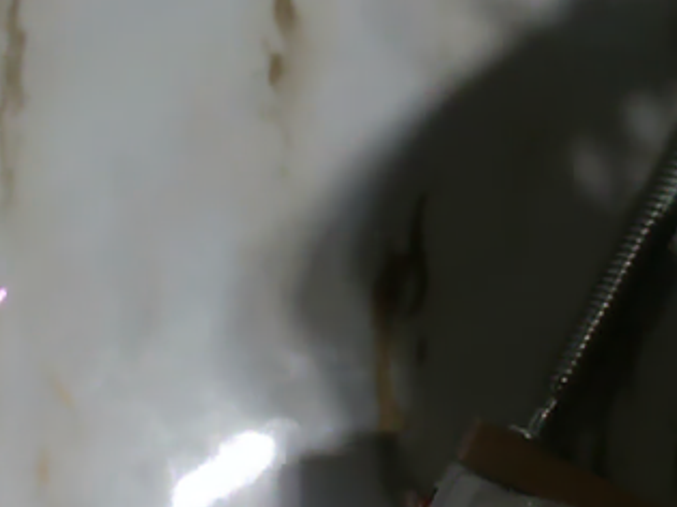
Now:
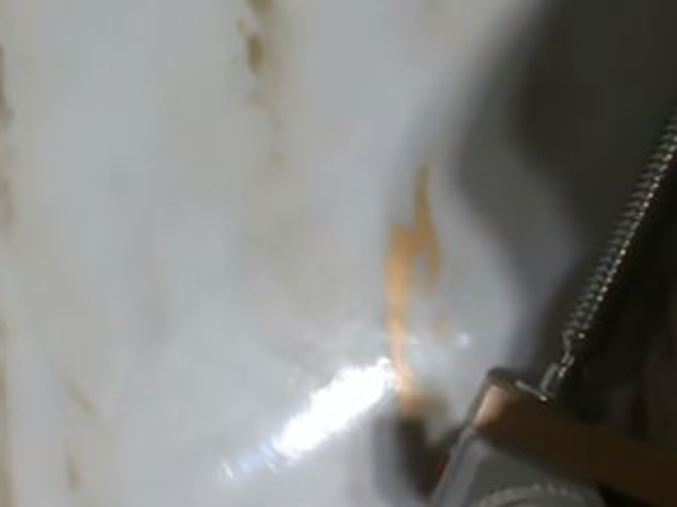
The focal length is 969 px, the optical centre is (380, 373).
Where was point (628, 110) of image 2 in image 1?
[616, 174]
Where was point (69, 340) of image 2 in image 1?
[56, 330]
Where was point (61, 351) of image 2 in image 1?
[46, 340]
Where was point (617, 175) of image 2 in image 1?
[602, 231]
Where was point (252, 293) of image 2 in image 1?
[247, 303]
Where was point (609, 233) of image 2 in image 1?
[590, 283]
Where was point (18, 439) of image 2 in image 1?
out of view
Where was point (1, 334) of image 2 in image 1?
out of view
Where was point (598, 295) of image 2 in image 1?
[577, 339]
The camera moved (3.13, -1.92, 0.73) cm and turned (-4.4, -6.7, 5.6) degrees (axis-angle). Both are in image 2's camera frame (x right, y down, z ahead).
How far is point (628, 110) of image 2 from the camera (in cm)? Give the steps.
Match in image 1: (616, 174)
Lens distortion: small
Corrected for the turn = (616, 174) rotated by (4.4, 6.7, -5.6) degrees = (720, 57)
Parallax in x = 720 - 628 = 92 px
Pixels from centre = 720 - 380 = 340 px
Depth = (focal length * move right - pixels from centre * move ahead) / parallax = (969 * 3.13 - 340 * 0.73) / 92 = (3032.97 - 248.2) / 92 = 2784.77 / 92 = 30.3 cm
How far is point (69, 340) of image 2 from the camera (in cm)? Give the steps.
Match in image 1: (56, 330)
Lens distortion: small
Corrected for the turn = (56, 330) rotated by (4.4, 6.7, -5.6) degrees = (170, 283)
Parallax in x = 170 - 69 = 101 px
Pixels from centre = 170 - 380 = -210 px
Depth = (focal length * move right - pixels from centre * move ahead) / parallax = (969 * 3.13 - (-210) * 0.73) / 101 = (3032.97 - (-153.3)) / 101 = 3186.27 / 101 = 31.5 cm
